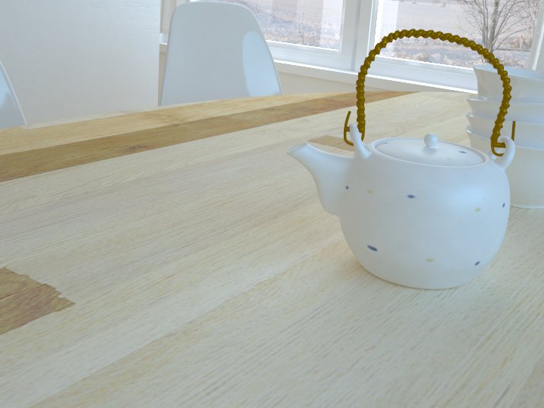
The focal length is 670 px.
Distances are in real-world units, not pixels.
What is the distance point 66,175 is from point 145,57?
200 cm

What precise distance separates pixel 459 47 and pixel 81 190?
2728 millimetres

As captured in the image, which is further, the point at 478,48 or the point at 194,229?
the point at 194,229

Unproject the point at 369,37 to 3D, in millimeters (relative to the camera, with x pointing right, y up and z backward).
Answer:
(500, 857, -3367)

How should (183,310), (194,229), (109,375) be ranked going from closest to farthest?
(109,375), (183,310), (194,229)

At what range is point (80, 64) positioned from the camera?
2456mm

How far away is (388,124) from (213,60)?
78 cm

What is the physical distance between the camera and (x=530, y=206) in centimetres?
79

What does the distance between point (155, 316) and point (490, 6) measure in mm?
2911

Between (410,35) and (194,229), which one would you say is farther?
(194,229)

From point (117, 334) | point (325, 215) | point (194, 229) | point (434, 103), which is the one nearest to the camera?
point (117, 334)

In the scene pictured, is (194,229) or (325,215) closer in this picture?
(194,229)

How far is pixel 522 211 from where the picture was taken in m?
0.78

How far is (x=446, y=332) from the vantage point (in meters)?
0.50

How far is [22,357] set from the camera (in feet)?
1.43

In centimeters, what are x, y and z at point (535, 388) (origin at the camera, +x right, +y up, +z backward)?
(17, -12, -43)

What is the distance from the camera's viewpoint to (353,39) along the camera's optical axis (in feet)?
11.2

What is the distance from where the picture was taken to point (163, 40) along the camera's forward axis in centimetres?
418

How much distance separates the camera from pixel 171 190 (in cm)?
77

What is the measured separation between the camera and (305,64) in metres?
3.59

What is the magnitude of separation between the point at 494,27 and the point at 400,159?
9.04 ft

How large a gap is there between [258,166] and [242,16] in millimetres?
1112

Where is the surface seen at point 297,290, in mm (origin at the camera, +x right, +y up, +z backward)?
(21, -69, -546)
